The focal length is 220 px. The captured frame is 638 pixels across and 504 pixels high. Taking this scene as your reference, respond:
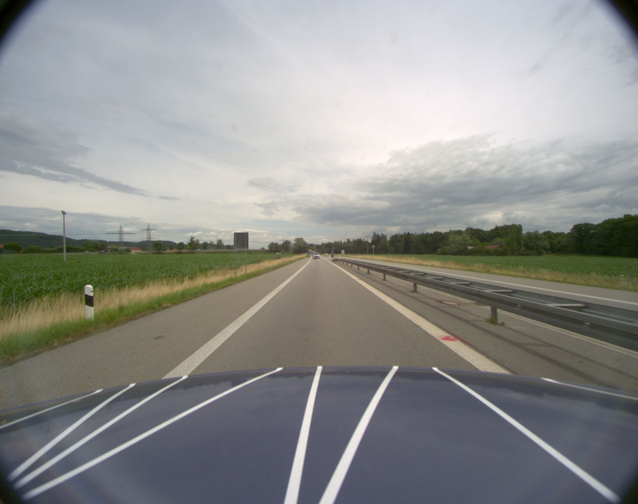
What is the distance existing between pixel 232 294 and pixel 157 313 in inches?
123

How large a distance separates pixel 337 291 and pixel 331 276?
5.97 metres

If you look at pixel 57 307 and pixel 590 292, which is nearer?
pixel 590 292

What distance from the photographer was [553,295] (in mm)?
8841

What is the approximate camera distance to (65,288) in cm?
1493

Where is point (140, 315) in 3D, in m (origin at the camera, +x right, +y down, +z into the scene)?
(-4.91, 1.67, 6.13)

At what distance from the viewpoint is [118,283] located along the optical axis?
61.1ft

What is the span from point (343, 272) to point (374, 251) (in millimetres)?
34947

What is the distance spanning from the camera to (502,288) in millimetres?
10716

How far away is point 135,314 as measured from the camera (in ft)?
20.0

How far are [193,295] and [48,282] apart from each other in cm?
1801

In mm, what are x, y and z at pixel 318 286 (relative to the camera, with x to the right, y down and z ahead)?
(-84, 1616, 11303)

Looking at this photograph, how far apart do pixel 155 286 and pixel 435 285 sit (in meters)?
19.8

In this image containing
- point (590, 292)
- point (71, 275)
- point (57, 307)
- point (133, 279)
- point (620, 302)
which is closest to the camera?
point (620, 302)

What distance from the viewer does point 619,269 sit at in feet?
122

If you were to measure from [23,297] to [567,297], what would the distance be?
26604mm

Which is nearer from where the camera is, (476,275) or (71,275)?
(476,275)

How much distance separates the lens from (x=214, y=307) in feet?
24.2

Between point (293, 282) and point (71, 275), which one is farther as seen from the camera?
point (71, 275)

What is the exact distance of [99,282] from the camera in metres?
17.8

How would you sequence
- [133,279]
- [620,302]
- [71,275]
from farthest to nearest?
[71,275] → [133,279] → [620,302]

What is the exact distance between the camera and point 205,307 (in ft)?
24.1

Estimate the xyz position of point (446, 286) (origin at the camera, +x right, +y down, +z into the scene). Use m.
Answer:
(4.09, 1.05, 7.27)
